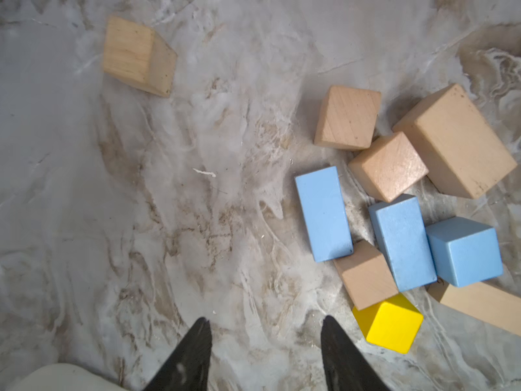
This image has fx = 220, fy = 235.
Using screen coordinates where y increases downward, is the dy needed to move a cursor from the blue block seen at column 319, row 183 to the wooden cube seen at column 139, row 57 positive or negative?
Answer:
negative
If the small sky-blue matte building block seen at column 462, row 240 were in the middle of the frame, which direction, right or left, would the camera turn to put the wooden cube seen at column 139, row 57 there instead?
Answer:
left
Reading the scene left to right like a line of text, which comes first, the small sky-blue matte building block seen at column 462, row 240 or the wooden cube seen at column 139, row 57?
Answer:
the wooden cube
